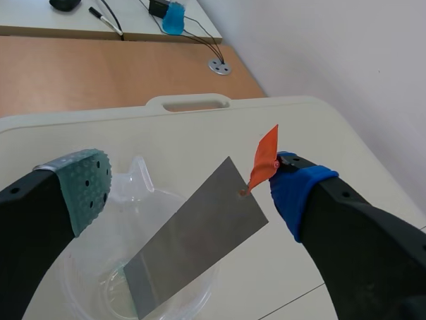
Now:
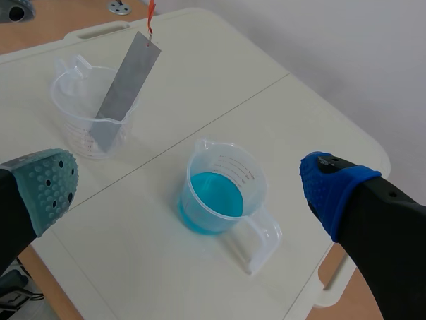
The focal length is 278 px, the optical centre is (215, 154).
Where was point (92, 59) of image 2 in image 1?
[169, 142]
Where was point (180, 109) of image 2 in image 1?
[267, 254]
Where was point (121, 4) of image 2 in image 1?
[223, 63]
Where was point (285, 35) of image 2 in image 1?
[421, 158]
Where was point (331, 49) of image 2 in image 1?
out of view
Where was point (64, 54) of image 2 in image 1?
[137, 127]
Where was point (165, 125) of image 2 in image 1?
[238, 279]
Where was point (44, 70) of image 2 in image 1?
[103, 144]
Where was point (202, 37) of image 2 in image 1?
[315, 140]
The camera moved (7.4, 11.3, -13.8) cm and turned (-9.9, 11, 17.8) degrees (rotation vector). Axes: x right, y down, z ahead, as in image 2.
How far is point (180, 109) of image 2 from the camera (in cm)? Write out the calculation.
Same point in image 1: (267, 254)
Lens distortion: small
Corrected for the turn = (267, 254) rotated by (9.9, -11, -17.8) degrees = (232, 190)
Shift in y = 190 − 109 = 81 px
Pixels from centre = 190 − 154 = 36 px
Depth = (focal length × move down − pixels from centre × move ahead) ÷ shift = (278 × 11.3 − 36 × (-13.8)) ÷ 81 = (3141.4 − (-496.8)) ÷ 81 = 3638.2 ÷ 81 = 44.9 cm
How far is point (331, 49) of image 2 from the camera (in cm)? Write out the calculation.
Same point in image 1: out of view, so can't triangulate
Depth ≈ 63.7 cm
